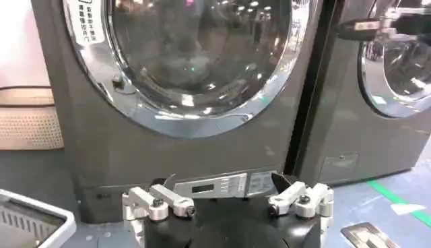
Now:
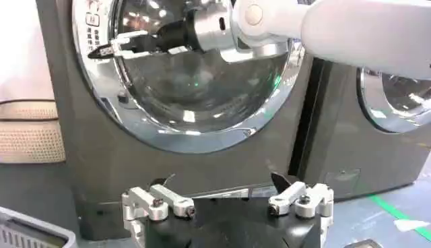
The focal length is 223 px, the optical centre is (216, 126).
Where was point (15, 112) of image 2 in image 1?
[12, 98]
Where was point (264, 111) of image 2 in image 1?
[262, 96]
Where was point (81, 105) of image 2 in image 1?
[76, 89]
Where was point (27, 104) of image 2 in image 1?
[24, 90]
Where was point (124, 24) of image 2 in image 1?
[117, 6]
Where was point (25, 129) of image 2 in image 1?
[22, 115]
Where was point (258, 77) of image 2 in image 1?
[256, 62]
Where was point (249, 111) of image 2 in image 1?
[248, 95]
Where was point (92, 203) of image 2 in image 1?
[91, 187]
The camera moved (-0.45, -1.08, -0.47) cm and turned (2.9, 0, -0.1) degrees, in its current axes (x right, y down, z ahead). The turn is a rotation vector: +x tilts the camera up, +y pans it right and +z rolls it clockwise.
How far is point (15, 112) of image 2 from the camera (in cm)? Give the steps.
In image 1: (12, 98)
Lens distortion: small
Corrected for the turn = (12, 98) rotated by (-2.9, 0, 0.1) degrees = (13, 109)
Disparity in y = 109 - 112 = -3 px, too small to triangulate
Depth ~ 103.9 cm
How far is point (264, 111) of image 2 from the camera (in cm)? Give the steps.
In image 1: (262, 96)
Lens distortion: small
Corrected for the turn = (262, 96) rotated by (-2.9, 0, 0.1) degrees = (262, 108)
Disparity in y = 108 - 111 = -3 px, too small to triangulate
Depth ~ 63.9 cm
